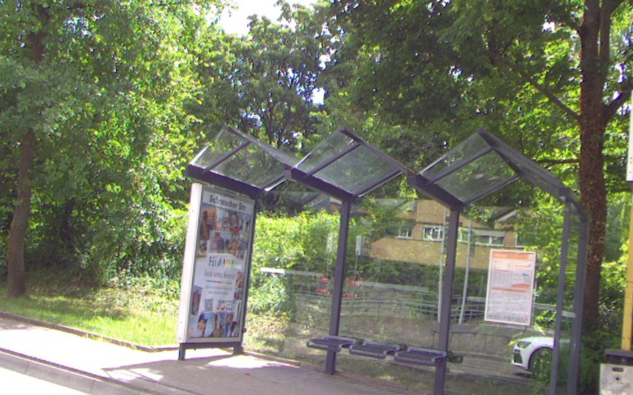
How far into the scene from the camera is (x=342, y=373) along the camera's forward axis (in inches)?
392

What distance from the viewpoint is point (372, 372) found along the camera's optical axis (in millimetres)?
10561

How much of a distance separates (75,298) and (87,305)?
150cm

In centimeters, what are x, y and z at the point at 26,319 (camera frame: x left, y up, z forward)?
(441, -179, 997)

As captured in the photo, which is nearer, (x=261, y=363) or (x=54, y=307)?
(x=261, y=363)

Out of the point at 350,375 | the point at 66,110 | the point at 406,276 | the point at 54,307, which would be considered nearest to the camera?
the point at 350,375

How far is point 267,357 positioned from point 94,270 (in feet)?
29.7

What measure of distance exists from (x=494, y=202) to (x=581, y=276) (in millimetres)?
5037

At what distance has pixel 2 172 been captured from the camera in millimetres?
16523

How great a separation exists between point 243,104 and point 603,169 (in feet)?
70.0

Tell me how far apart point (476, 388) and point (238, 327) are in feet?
12.0

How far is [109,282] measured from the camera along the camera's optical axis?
16.5m

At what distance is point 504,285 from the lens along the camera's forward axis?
8079 mm

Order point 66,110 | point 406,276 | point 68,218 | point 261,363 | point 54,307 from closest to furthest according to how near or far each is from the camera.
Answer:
1. point 261,363
2. point 66,110
3. point 54,307
4. point 406,276
5. point 68,218

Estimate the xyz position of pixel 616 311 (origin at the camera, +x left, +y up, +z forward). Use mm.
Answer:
(-5168, -1917, 11790)

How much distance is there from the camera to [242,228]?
9534mm

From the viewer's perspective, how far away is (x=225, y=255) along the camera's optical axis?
9206mm

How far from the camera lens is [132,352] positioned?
8.63 metres

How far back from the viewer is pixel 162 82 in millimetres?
12803

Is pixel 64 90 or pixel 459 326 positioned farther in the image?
pixel 459 326

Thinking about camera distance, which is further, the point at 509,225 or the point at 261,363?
the point at 509,225

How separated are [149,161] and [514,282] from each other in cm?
865

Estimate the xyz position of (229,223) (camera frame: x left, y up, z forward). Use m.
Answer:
(1.21, -0.35, 9.27)
